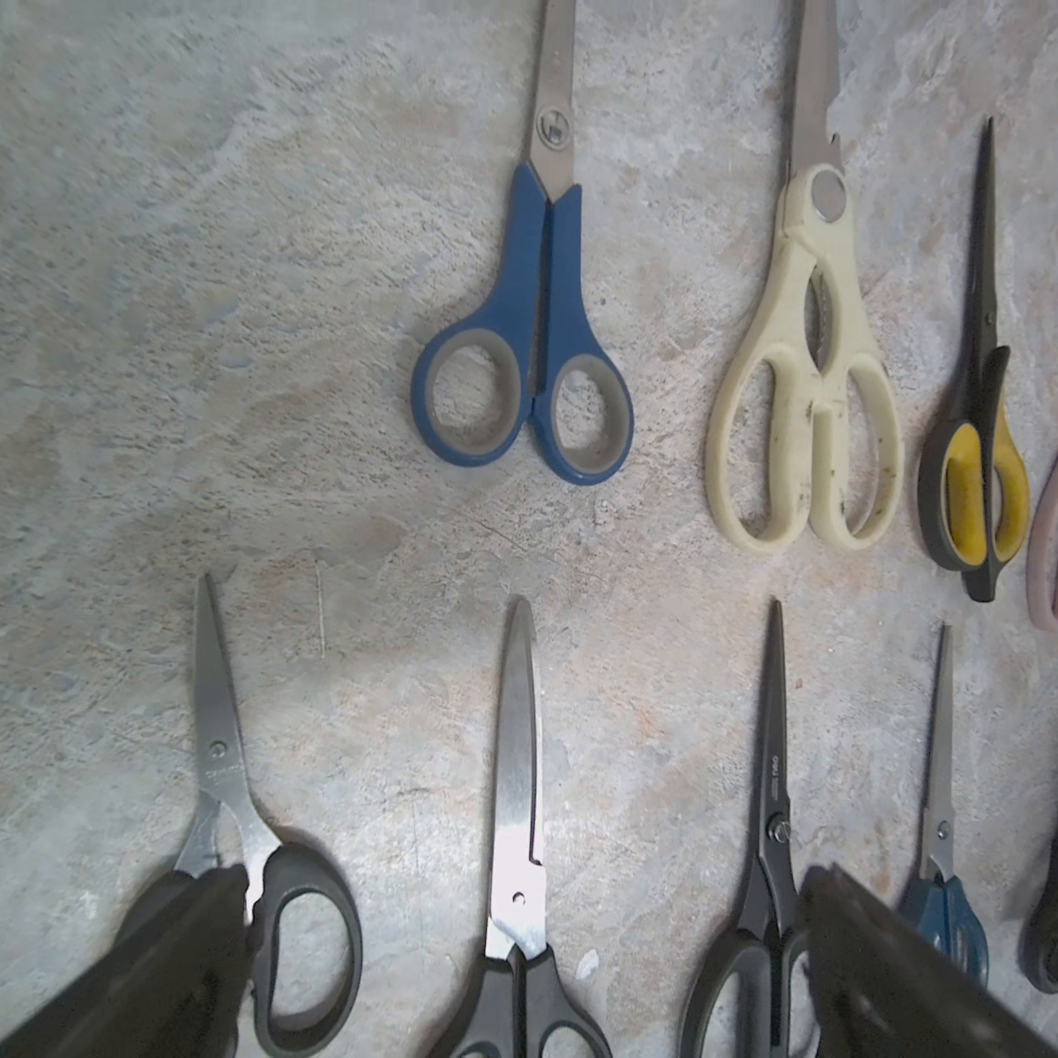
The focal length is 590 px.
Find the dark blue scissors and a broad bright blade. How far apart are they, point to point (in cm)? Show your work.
Dark blue scissors: pixel (531, 302), depth ~ 16.0 cm
Broad bright blade: pixel (519, 872), depth ~ 17.4 cm
Gap across the image ~ 15.1 cm
Depth gap = 17.4 - 16.0 = 1.4 cm
Total distance = sqrt(gap across the image**2 + depth gap**2) = sqrt(15.1**2 + 1.4**2) = 15.2 cm
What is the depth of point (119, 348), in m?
0.132
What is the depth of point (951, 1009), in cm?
6.2
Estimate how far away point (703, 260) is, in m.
0.190
